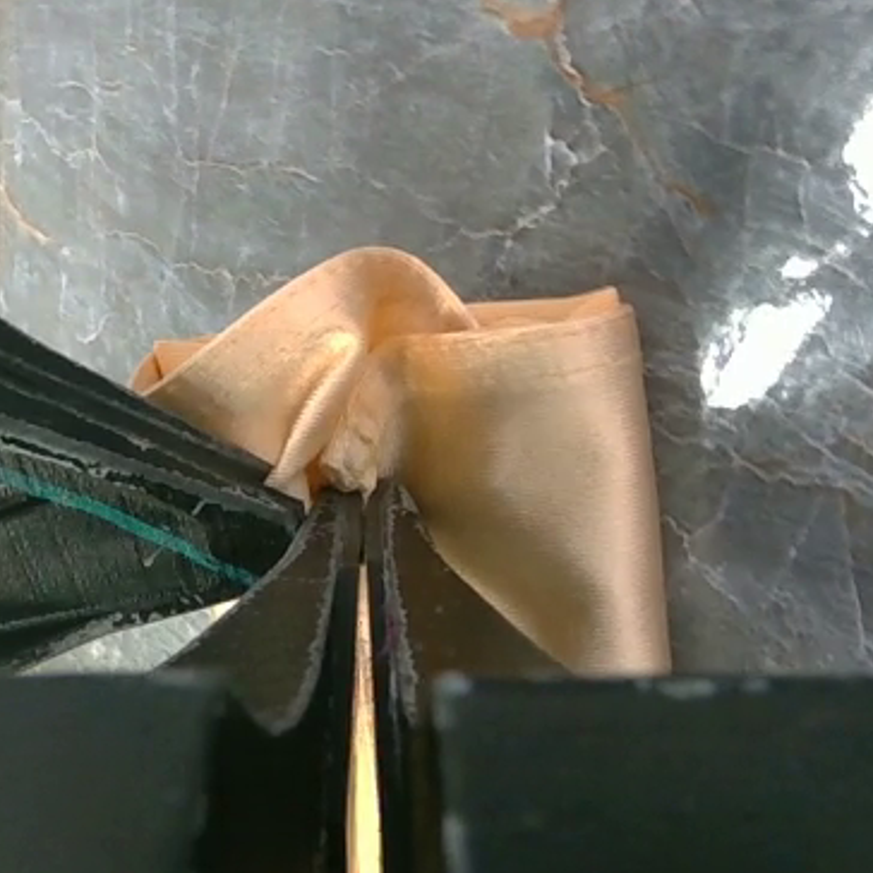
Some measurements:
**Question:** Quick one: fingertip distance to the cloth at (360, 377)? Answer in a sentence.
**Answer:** Distance from the claw tips to the cloth at (360, 377) is estimated at 1.0 in.

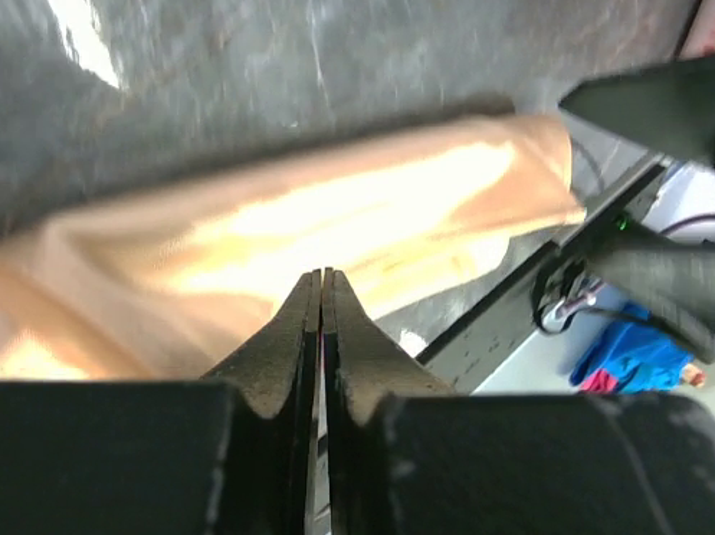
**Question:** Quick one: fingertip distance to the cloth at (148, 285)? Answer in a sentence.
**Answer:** Distance from the claw tips to the cloth at (148, 285) is estimated at 1.8 in.

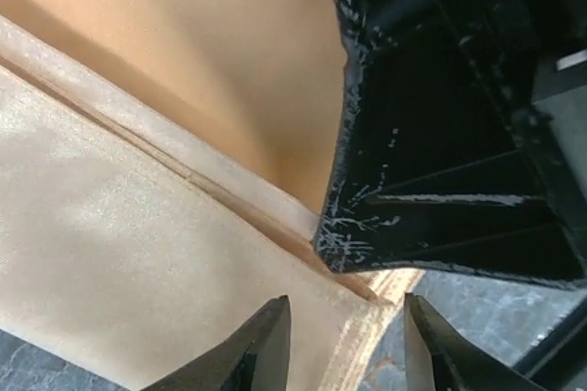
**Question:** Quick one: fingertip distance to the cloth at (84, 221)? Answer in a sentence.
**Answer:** Distance from the claw tips to the cloth at (84, 221) is estimated at 3.3 in.

